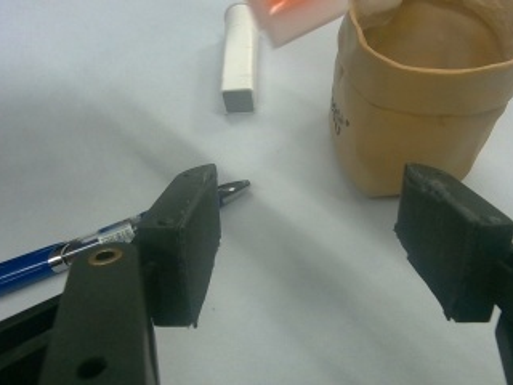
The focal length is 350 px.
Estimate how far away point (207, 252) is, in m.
0.090
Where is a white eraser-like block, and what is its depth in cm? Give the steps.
Pixel: (241, 42)
Opposite edges: (224, 57), (255, 59)
Apparent size = sqrt((255 - 224)^2 + (59 - 57)^2) = 31 px
Actual size ≈ 1.9 cm
Depth = focal length * actual size / apparent size = 350 * 1.9 / 31 = 21.5 cm
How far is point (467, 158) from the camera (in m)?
0.148
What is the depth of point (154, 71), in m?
0.246
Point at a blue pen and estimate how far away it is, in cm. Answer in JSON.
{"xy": [0, 278], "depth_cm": 15.1}
